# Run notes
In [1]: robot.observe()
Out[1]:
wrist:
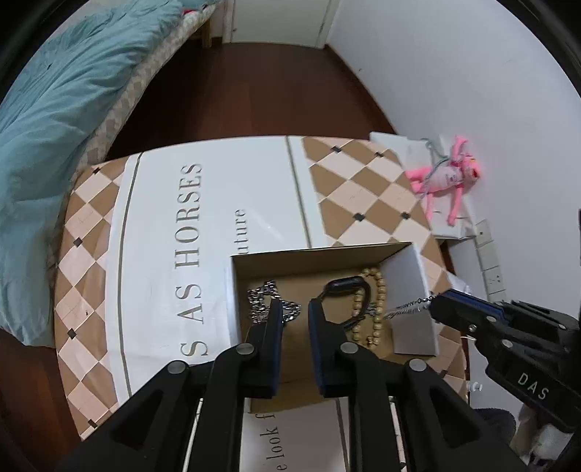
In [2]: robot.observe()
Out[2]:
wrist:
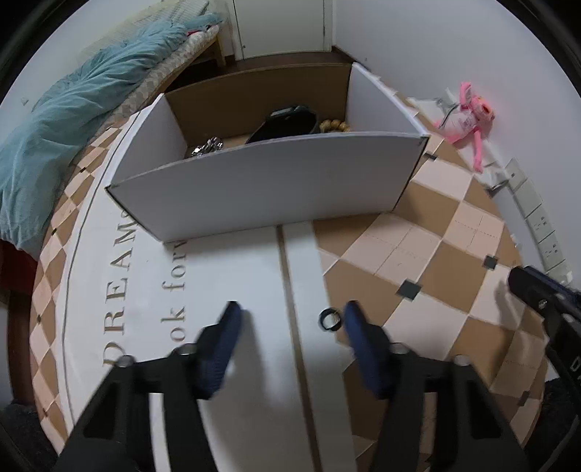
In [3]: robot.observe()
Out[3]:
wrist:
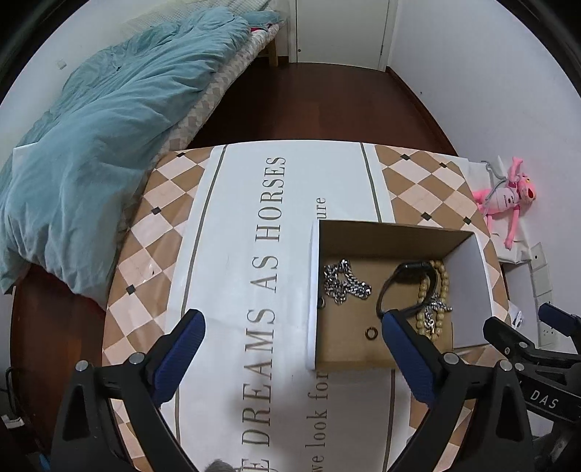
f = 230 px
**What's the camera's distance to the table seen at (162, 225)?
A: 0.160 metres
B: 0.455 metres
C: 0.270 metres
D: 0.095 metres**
C

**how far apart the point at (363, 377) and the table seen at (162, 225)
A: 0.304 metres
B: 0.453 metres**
A

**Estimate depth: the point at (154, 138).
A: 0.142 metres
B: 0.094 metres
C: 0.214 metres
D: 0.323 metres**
D

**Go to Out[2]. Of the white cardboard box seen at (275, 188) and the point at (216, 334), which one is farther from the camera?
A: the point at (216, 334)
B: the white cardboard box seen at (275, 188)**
B

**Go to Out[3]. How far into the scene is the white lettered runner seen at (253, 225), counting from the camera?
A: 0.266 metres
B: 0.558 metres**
A

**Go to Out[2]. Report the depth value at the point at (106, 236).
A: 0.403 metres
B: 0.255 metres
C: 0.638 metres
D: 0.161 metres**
D

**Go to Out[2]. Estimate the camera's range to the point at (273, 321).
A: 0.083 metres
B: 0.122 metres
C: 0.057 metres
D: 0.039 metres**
B

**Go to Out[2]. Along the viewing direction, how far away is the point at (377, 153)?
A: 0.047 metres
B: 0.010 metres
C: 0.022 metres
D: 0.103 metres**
D

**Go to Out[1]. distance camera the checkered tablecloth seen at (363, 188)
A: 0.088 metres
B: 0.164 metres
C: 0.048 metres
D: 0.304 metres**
D

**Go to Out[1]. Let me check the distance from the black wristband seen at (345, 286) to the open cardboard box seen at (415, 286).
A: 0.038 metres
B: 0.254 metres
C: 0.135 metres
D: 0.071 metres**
D

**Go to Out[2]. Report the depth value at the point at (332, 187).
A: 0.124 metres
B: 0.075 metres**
A

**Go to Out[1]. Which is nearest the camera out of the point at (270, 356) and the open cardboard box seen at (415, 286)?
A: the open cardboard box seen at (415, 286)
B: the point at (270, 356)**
B

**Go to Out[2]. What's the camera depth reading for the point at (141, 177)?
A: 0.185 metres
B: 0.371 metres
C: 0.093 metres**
C

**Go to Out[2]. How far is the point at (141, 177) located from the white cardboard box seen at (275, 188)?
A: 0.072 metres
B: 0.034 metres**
A

